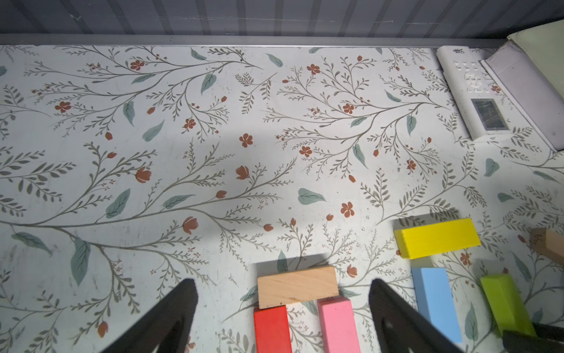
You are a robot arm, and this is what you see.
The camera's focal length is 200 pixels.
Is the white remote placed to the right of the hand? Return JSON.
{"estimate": true}
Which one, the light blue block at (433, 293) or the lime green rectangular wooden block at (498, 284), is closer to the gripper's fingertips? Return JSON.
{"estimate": "light blue block"}
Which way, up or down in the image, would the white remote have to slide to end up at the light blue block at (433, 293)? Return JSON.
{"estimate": "down"}
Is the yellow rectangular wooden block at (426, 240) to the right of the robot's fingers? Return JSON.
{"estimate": true}
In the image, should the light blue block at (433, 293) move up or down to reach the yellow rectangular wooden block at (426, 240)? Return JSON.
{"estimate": "up"}
